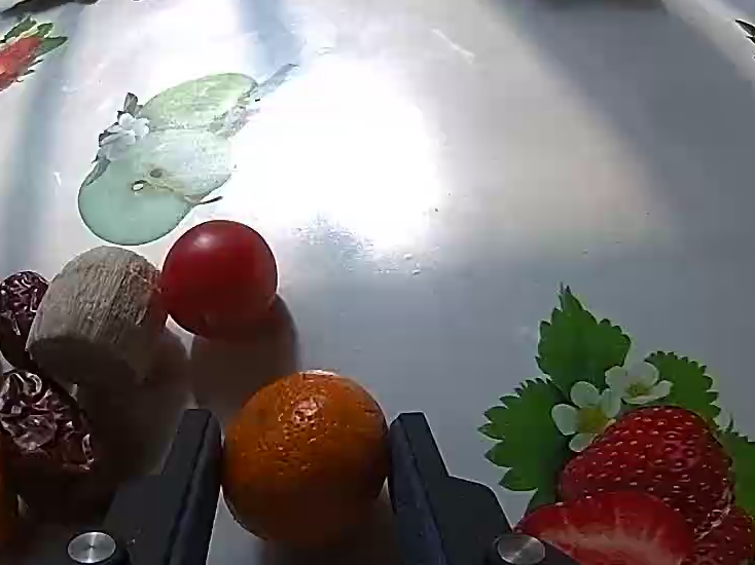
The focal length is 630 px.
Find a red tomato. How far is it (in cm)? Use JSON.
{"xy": [218, 279], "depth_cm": 15.2}
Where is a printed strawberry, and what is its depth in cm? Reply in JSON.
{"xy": [624, 534], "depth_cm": 11.0}
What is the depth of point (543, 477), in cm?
12.4
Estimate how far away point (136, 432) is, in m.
0.156
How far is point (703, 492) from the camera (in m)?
0.110
